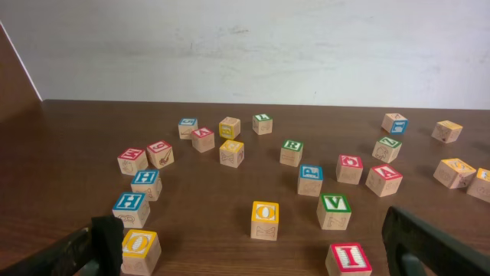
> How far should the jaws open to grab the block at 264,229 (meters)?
About 0.03 meters
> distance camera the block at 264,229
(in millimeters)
About 280 millimeters
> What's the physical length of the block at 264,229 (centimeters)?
About 4 centimeters
